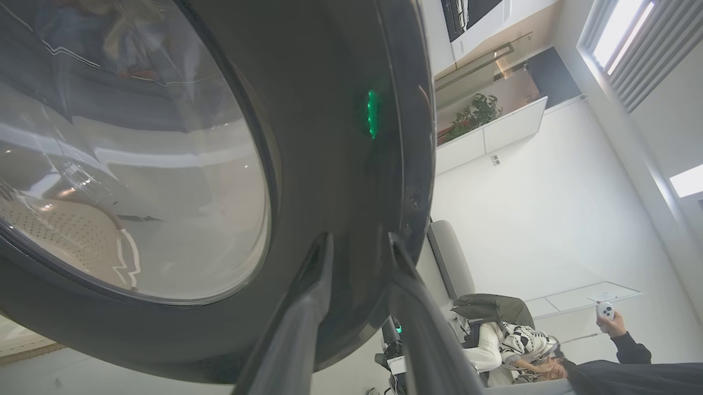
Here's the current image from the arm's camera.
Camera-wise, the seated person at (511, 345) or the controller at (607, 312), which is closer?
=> controller
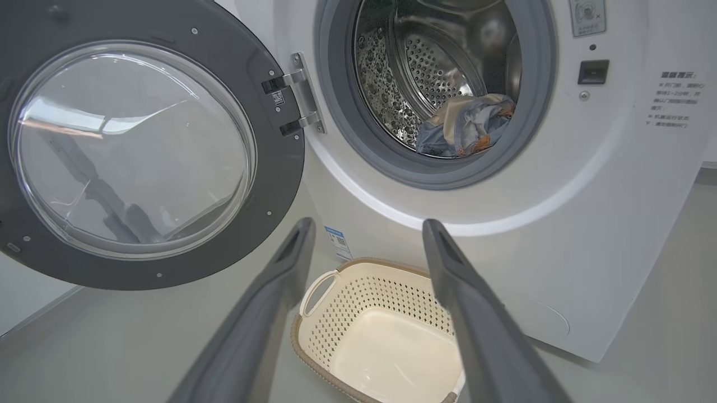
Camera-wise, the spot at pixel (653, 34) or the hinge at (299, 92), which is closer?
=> spot at pixel (653, 34)
